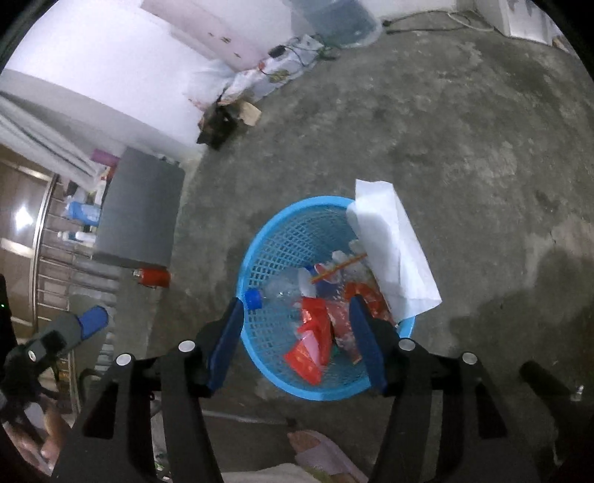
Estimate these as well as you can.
(1) which of pixel (340, 404) and pixel (206, 259) does the camera see from farther away
1) pixel (206, 259) 2) pixel (340, 404)
Solution: 1
(2) Pixel (232, 148) — depth?
1) 169 cm 2) 89 cm 3) 323 cm
Solution: 2
(3) From this vantage point, how far off is pixel (287, 119)?
1) 71 cm 2) 118 cm
Solution: 1
(4) Depth to pixel (350, 78), please.
1) 58 cm 2) 27 cm
Solution: 1
(5) Which one is closer up, pixel (223, 174) or pixel (213, 349)?
1) pixel (213, 349) 2) pixel (223, 174)
Solution: 1
(6) Pixel (287, 119) to pixel (350, 78), how far?
1) 11 cm 2) 26 cm 3) 17 cm 4) 41 cm
Solution: 2
